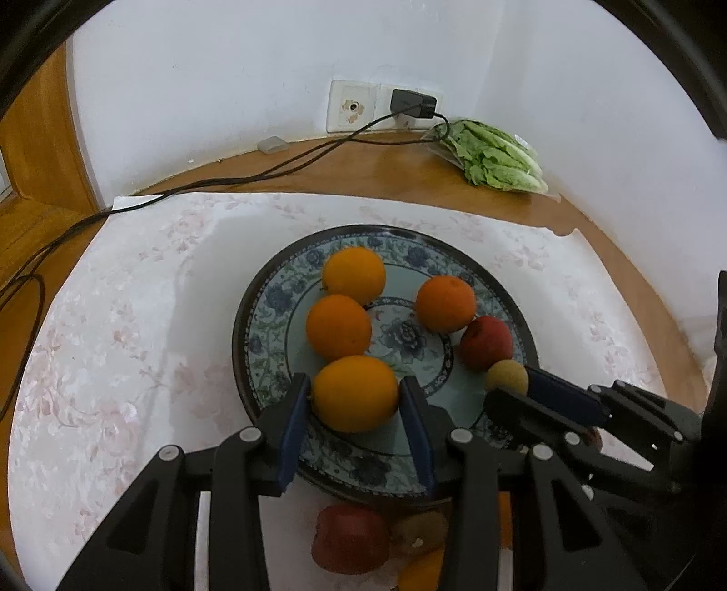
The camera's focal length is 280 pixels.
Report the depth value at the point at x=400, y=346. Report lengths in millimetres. The camera is 154 mm from the point at x=400, y=346.
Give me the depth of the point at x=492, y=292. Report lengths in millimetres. 177 mm from the camera.
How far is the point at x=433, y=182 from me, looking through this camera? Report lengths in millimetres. Roughly 312 mm from the viewpoint.
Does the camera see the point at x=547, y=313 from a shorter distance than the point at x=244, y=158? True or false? true
